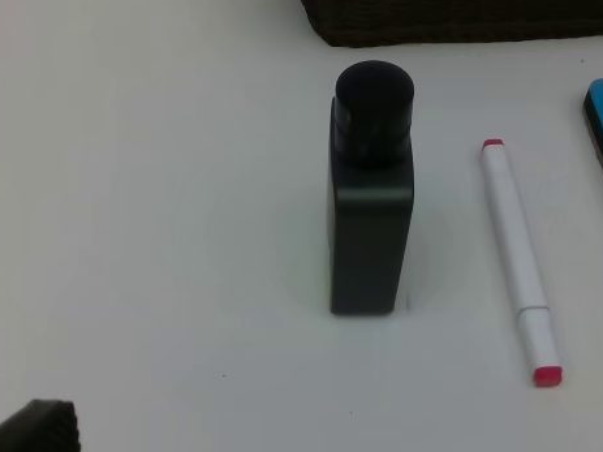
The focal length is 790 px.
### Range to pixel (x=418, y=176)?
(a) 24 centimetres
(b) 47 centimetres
(b) 47 centimetres

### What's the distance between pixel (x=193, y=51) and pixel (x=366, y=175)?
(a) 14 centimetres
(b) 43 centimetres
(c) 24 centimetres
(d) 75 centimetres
(c) 24 centimetres

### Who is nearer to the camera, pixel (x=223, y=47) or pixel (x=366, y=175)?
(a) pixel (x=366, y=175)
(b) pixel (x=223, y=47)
(a) pixel (x=366, y=175)

